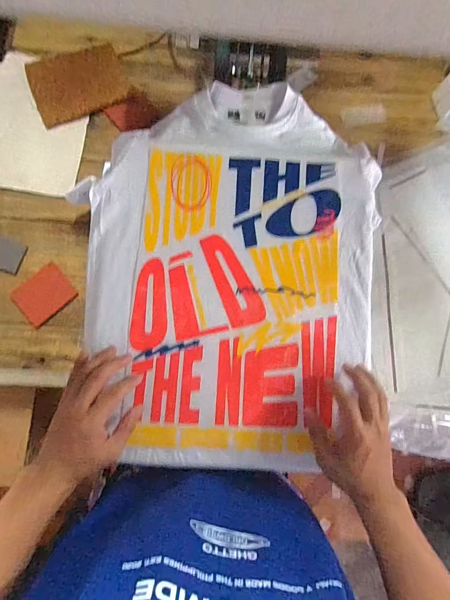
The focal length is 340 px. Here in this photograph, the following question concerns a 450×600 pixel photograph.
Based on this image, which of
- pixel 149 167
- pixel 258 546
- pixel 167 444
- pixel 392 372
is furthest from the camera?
pixel 392 372

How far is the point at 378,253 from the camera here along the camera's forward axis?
0.634m

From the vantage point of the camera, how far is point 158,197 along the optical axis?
1.593 feet

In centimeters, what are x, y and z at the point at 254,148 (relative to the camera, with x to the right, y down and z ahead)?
(4.5, -23.1, 51.4)

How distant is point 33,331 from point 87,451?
0.305 m

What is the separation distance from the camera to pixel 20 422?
0.662 metres

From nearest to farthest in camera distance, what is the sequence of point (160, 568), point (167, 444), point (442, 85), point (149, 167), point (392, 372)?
point (160, 568)
point (167, 444)
point (149, 167)
point (392, 372)
point (442, 85)

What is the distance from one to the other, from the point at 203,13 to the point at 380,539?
109.1cm

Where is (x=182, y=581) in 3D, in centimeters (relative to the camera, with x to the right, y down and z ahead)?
(-3.2, 21.1, 25.2)

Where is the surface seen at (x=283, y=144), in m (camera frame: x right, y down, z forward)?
(0.091, -0.242, 0.524)

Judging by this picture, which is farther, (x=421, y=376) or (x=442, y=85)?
(x=442, y=85)

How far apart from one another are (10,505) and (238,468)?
26.0 centimetres

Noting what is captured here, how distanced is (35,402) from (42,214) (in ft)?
1.193

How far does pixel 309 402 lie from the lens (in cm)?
46.2

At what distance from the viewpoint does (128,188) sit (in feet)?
1.590

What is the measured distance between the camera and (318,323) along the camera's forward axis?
48.0 centimetres

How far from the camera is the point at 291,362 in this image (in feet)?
1.542

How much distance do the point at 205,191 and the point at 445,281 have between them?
19.09 inches

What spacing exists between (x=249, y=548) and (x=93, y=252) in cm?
40.0

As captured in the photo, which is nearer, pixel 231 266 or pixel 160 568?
pixel 160 568

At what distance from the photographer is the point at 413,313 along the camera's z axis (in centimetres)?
62.2

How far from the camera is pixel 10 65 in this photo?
24.81 inches
